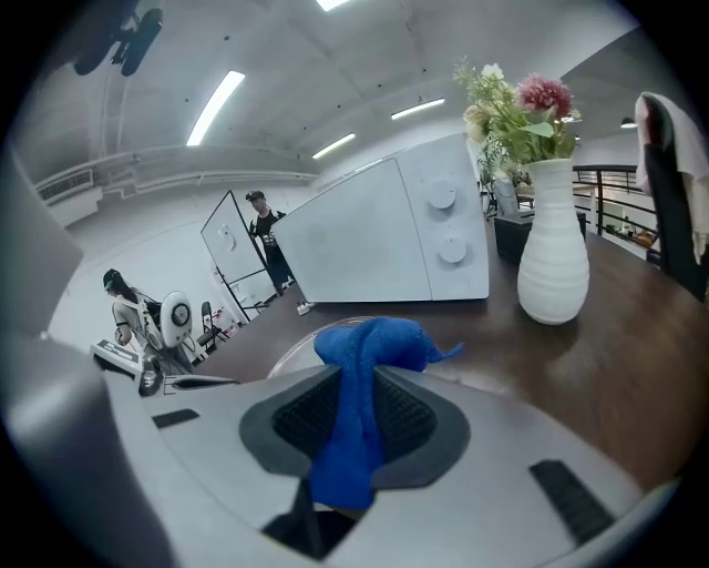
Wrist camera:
Report the depth value at the point at <264, 286>. Tell me briefly.

116.7 in, roughly.

i need the depth for the point at <366, 436>
Tell me briefly.

Approximately 3.5 in.

Is the point at <280, 389> farther from the camera than the point at <351, 375>? True or false?

false

Can you tell how much farther the camera is from the point at <261, 211> than from the point at <353, 394>? Tell me briefly.

About 69.9 in.

Estimate how far from the lens the point at <367, 353> is. Tell me briefly.

Around 4.2 in.

Please compute the straight-line distance between the point at <351, 375> and the point at <366, 436>. Tell me briefly.

Looks like 1.8 in.

